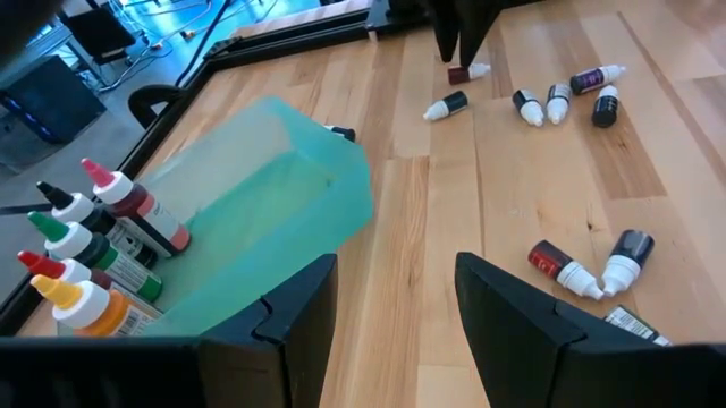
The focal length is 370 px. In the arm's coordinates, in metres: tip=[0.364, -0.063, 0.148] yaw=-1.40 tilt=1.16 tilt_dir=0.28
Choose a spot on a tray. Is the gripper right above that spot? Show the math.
Tray: at (267, 210)
Where the gripper would land: below the picture
Error right in the picture ≈ -0.151 m
Error up in the picture ≈ 0.206 m
Picture right, in the arm's axes = (cos(yaw), sin(yaw)) = (cos(-1.40), sin(-1.40)) = (0.170, -0.985)
Picture up, in the arm's axes = (-sin(yaw), cos(yaw)) = (0.985, 0.170)
Move = error right · picture right + error up · picture up = -0.151 · (0.170, -0.985) + 0.206 · (0.985, 0.170) = (0.177, 0.184) m
Goal = tip + move = (0.364, -0.063) + (0.177, 0.184) = (0.541, 0.121) m
Length of the move = √(0.177² + 0.184²) = 0.255 m
Lined up (within 0.02 m)? 0.255 ≥ 0.02, so no
